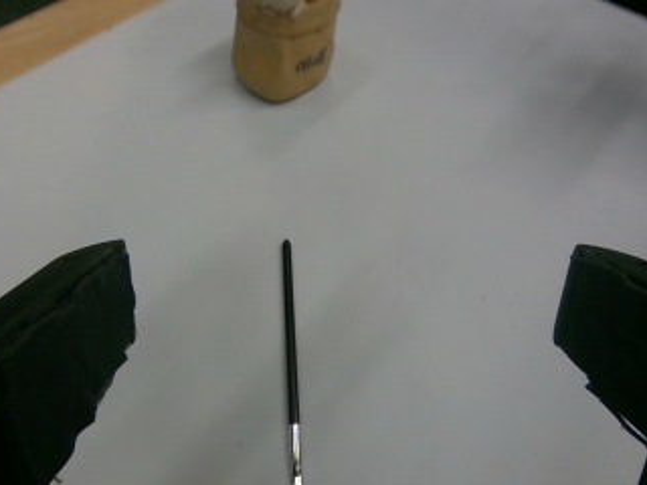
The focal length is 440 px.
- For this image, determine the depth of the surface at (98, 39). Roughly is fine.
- Maybe 37 centimetres.
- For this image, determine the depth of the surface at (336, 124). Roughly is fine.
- Maybe 35 centimetres.
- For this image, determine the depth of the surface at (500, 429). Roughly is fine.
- Maybe 24 centimetres.
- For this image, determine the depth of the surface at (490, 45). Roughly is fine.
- Maybe 43 centimetres.
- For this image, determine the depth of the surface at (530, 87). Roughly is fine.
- Maybe 40 centimetres.
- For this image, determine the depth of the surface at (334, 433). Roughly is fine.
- Maybe 23 centimetres.
